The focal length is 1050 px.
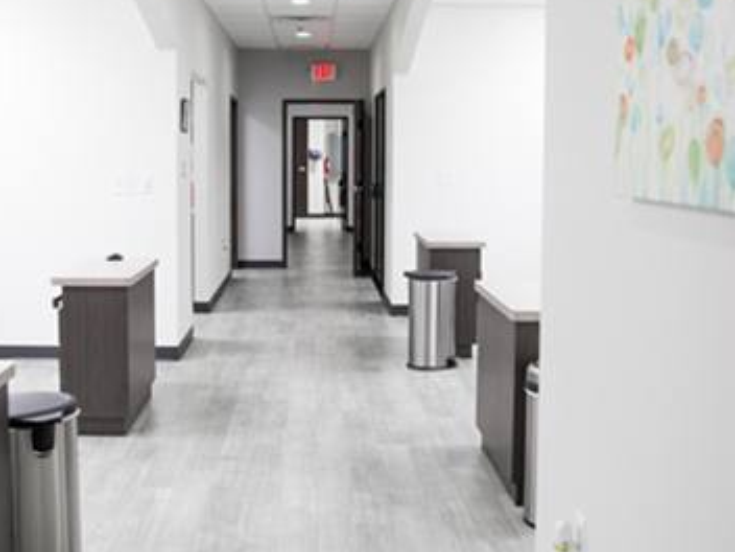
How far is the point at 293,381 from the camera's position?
6573mm

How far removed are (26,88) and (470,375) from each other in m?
3.57

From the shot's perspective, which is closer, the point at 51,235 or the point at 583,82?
the point at 583,82

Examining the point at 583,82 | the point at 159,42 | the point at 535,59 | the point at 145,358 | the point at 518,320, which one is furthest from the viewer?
the point at 535,59

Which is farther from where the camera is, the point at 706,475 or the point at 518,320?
the point at 518,320

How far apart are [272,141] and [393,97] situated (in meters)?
3.96

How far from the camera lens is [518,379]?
13.7ft

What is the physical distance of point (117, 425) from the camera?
206 inches

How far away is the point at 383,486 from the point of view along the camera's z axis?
4.52 m

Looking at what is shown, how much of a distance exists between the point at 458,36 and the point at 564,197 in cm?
617

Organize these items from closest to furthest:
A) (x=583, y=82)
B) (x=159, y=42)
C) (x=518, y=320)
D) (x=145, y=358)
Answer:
1. (x=583, y=82)
2. (x=518, y=320)
3. (x=145, y=358)
4. (x=159, y=42)

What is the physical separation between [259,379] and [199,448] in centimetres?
161

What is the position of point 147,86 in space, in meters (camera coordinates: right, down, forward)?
(-1.51, -1.30, 7.07)

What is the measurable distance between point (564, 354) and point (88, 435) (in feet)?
10.2

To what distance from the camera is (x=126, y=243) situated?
7212 mm

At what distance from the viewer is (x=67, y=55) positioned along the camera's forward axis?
7022mm

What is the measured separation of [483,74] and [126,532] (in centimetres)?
592

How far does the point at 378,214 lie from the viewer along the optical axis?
35.3ft

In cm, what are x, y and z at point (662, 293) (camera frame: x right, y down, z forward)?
(57, 3, 206)

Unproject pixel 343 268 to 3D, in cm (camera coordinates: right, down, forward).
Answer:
(-31, -10, 1309)

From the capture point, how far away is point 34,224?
23.6 ft

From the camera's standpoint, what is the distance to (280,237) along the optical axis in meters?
12.9

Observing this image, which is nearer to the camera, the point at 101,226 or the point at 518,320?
the point at 518,320
